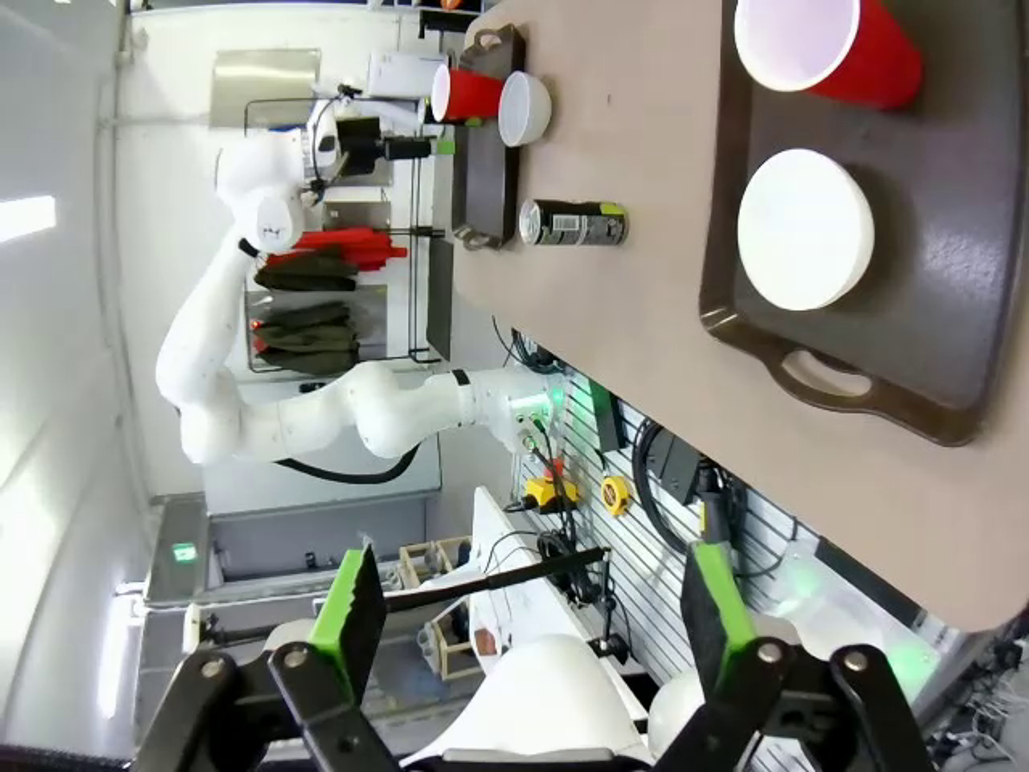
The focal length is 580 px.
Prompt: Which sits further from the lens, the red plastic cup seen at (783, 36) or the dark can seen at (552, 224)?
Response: The dark can.

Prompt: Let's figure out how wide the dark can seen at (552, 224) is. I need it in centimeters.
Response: Approx. 4.7 centimeters.

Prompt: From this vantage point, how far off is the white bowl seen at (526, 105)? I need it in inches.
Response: Approx. 29.4 inches.

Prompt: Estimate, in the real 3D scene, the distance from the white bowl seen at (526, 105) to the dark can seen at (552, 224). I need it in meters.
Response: Approx. 0.266 meters.

